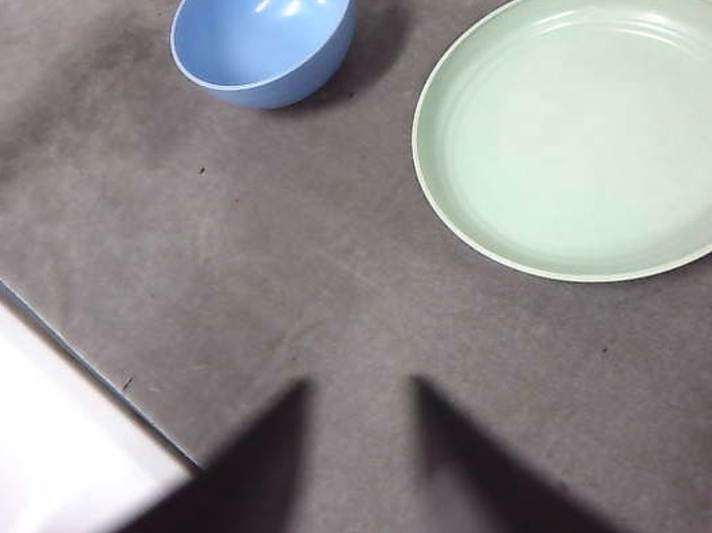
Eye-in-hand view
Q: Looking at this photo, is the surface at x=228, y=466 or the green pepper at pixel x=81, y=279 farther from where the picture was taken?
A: I can't find the green pepper in this picture.
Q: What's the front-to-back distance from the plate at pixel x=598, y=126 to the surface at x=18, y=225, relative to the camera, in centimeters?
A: 12.0 centimeters.
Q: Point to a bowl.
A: x=264, y=19
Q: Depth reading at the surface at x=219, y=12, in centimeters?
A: 45.0 centimeters.
